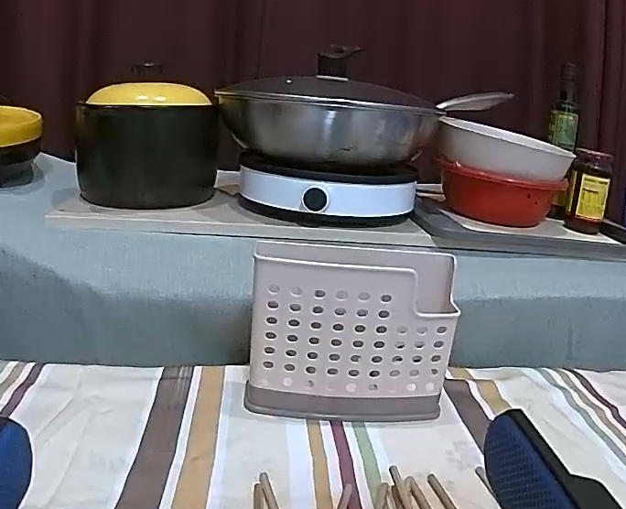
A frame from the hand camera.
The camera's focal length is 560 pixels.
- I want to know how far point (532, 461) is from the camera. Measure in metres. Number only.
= 0.095
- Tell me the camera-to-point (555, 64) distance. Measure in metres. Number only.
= 1.107
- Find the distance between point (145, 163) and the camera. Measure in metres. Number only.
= 0.726
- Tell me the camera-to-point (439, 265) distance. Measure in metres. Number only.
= 0.524
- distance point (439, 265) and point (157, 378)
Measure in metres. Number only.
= 0.298
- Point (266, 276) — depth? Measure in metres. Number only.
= 0.467
